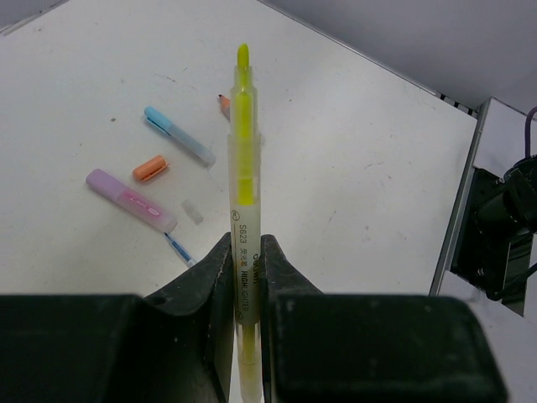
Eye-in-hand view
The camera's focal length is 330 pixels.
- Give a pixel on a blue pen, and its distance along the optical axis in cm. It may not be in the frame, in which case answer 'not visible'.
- (179, 249), 38.4 cm
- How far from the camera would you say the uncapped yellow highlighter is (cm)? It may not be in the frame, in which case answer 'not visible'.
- That's 9.7 cm.
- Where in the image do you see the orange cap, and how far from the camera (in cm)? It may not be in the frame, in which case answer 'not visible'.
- (151, 168), 40.8 cm
